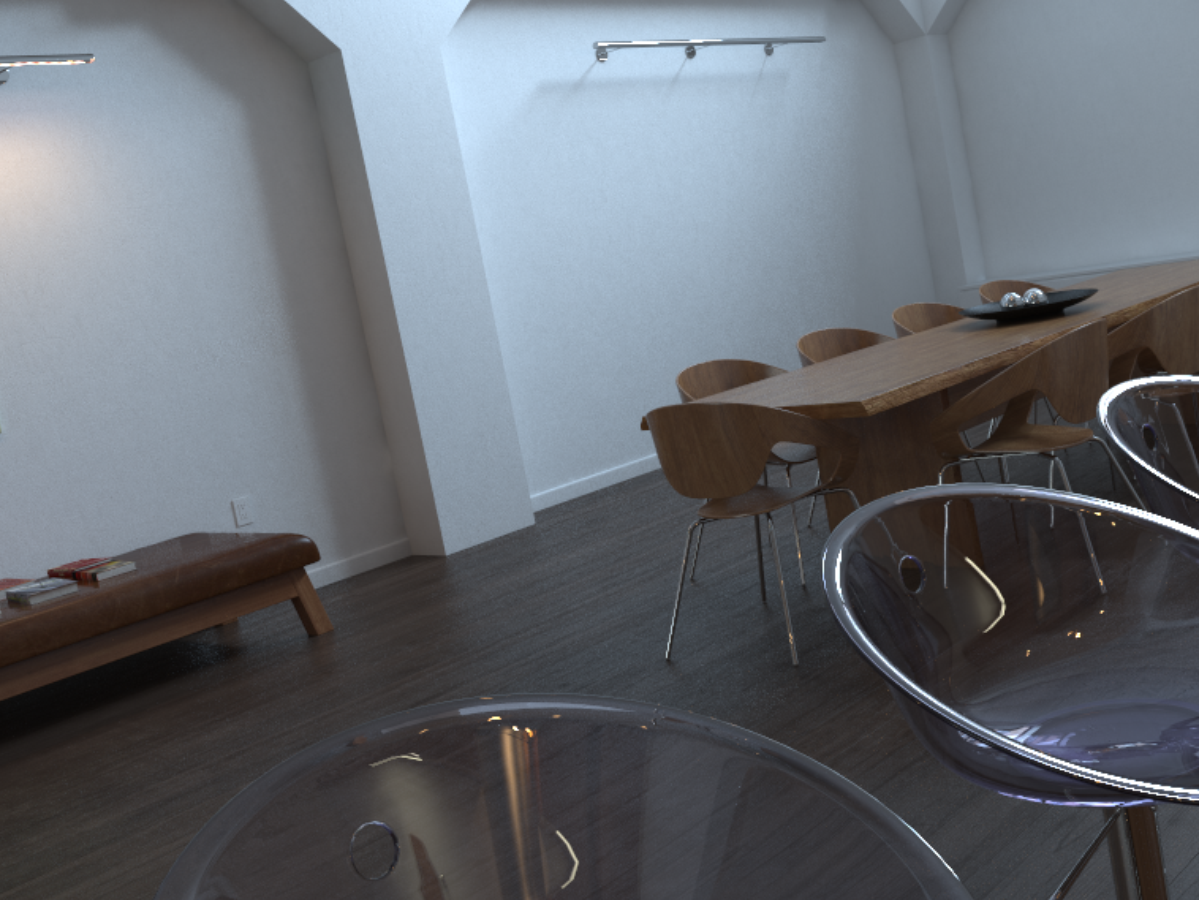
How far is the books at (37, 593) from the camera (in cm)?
530.6
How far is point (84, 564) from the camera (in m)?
5.73
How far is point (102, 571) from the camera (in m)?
5.52
